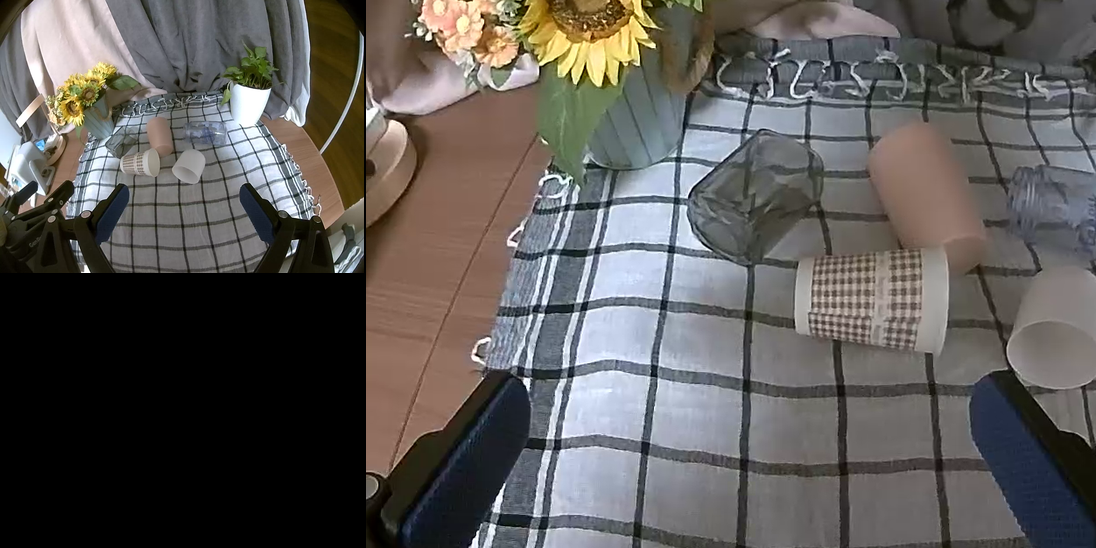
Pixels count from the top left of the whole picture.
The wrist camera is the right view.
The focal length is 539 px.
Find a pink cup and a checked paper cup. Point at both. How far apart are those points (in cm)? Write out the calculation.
Pink cup: at (926, 196), depth ≈ 36.6 cm
Checked paper cup: at (871, 300), depth ≈ 31.1 cm
Difference in the image plane ≈ 8.3 cm
Depth difference = 36.6 - 31.1 = 5.5 cm
Straight-line distance = √(difference in the image plane² + depth difference²) = √(8.3² + 5.5²) = 10.0 cm
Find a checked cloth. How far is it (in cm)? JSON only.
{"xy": [755, 504], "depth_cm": 27.7}
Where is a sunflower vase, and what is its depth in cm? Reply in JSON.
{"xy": [626, 117], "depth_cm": 42.5}
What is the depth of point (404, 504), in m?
0.061
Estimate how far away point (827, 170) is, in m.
0.471
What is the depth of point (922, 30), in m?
0.549
